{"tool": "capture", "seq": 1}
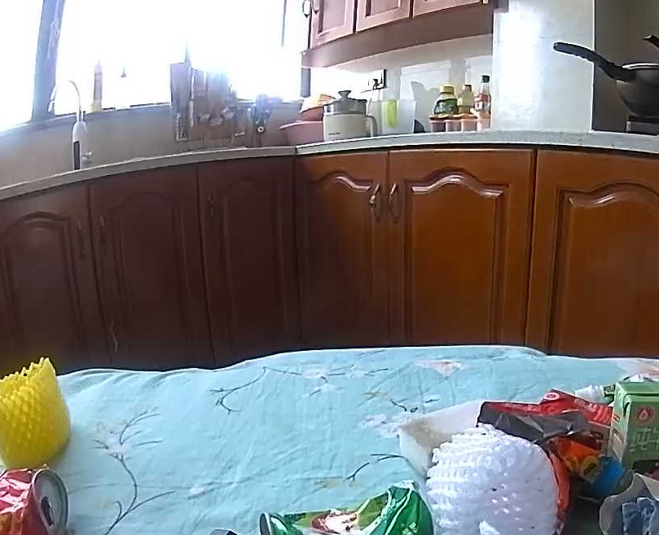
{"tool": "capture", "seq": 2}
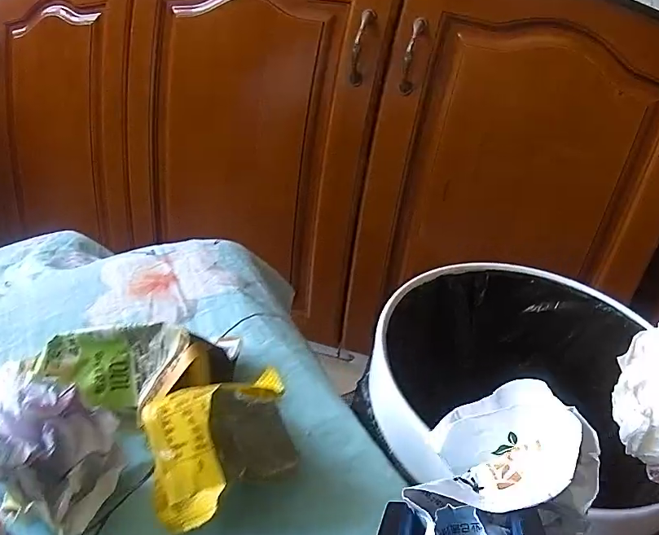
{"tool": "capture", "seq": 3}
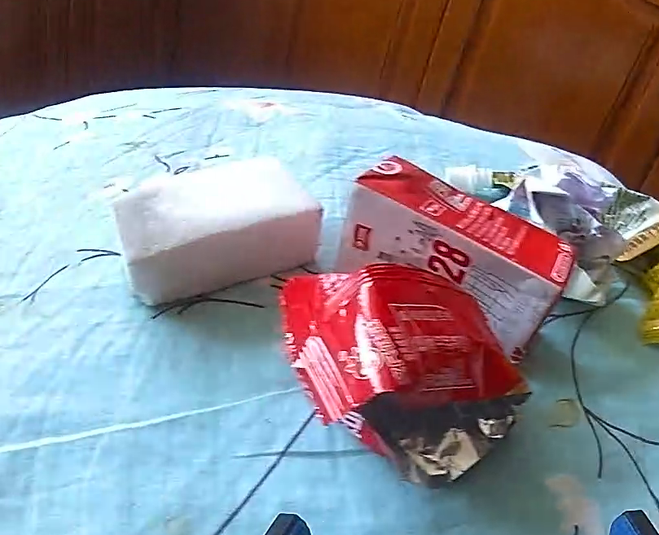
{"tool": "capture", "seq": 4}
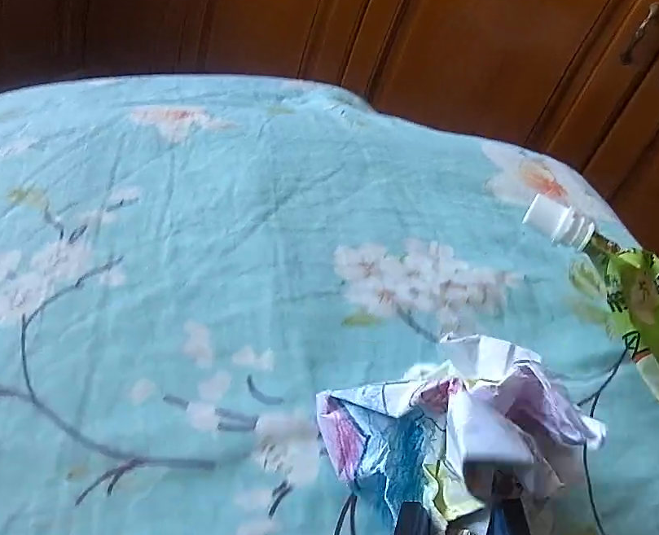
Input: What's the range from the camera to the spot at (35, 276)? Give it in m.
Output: 0.19 meters, roughly.
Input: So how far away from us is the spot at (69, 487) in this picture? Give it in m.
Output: I'd estimate 0.13 meters.
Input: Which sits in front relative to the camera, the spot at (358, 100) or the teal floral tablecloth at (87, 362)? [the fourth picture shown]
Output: The teal floral tablecloth at (87, 362) is closer to the camera.
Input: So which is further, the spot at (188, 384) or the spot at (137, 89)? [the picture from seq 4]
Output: The spot at (137, 89) lies farther out.
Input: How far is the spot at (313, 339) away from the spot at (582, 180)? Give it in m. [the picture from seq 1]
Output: It comes to 1.12 meters.
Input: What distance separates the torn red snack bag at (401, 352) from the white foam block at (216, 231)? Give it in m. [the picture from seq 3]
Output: About 0.10 meters, straight-line.
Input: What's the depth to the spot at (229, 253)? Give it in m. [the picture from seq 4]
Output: The spot at (229, 253) sits about 0.21 meters away.
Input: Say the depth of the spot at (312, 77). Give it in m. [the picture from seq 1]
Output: Roughly 2.52 meters.
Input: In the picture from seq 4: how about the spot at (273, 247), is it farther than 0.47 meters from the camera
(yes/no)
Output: no
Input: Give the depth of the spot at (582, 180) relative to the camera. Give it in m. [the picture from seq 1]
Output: Somewhere near 0.98 meters.
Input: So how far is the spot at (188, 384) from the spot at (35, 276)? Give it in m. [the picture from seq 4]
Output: Around 0.09 meters.
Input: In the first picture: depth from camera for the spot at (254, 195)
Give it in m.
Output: Looks like 1.67 meters.
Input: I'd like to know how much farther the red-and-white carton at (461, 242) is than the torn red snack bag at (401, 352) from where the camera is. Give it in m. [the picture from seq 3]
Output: Depth difference is 0.05 meters.
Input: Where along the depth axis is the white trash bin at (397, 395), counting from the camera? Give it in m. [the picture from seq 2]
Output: Close to 0.22 meters.
